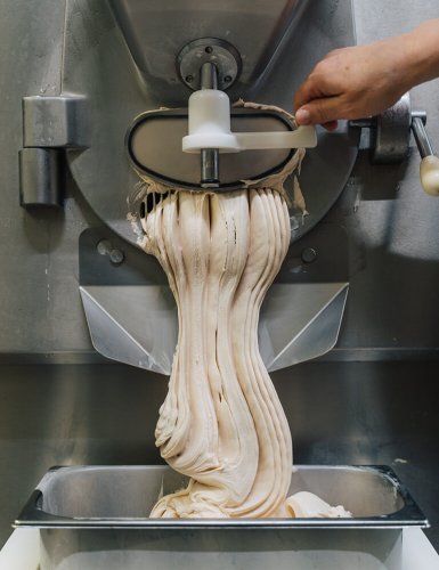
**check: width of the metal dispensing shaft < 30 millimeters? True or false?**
True

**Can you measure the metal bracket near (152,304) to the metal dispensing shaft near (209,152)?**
About 191 millimeters

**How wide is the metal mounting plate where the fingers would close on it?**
About 62 millimeters

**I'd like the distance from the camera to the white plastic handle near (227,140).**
About 977 millimeters

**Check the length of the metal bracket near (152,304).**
About 278 millimeters

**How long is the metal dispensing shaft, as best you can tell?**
About 121 millimeters

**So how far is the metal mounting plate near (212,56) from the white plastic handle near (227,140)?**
About 95 millimeters

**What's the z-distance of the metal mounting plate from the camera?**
About 1010 millimeters

